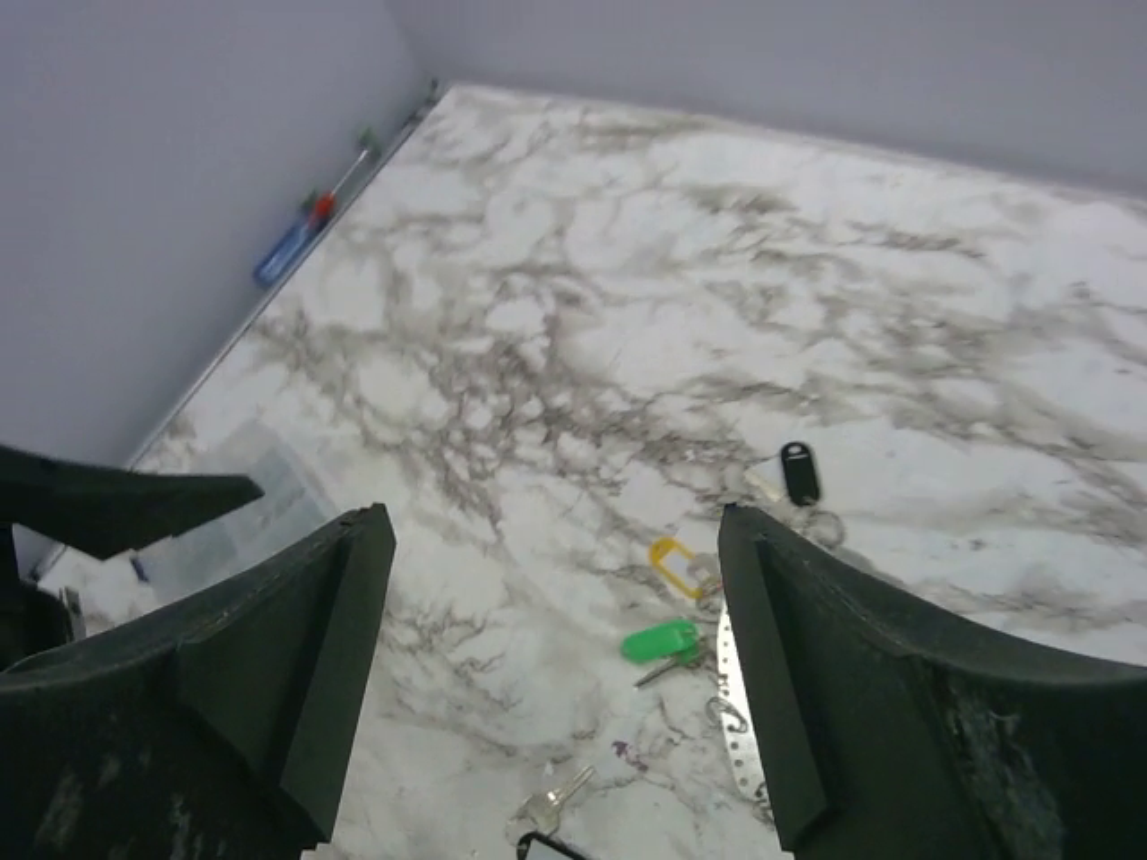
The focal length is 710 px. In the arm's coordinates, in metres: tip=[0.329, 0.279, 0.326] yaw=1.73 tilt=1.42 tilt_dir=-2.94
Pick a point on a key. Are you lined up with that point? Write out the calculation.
Key: at (540, 810)
Going straight down, the gripper lands at: (712, 735)
Offset right in the image ≈ -0.105 m
Offset up in the image ≈ -0.037 m
Image right, in the arm's axes = (cos(yaw), sin(yaw)) = (cos(1.73), sin(1.73)) = (-0.159, 0.987)
Image up, in the arm's axes = (-sin(yaw), cos(yaw)) = (-0.987, -0.159)
Move = offset right × image right + offset up × image up = -0.105 × (-0.159, 0.987) + (-0.037) × (-0.987, -0.159) = (0.053, -0.098) m
Target = tip + move = (0.329, 0.279) + (0.053, -0.098) = (0.382, 0.181) m
Distance to move = √(0.053² + (-0.098)²) = 0.111 m
Lined up (within 0.02 m)? 0.111 ≥ 0.02, so no
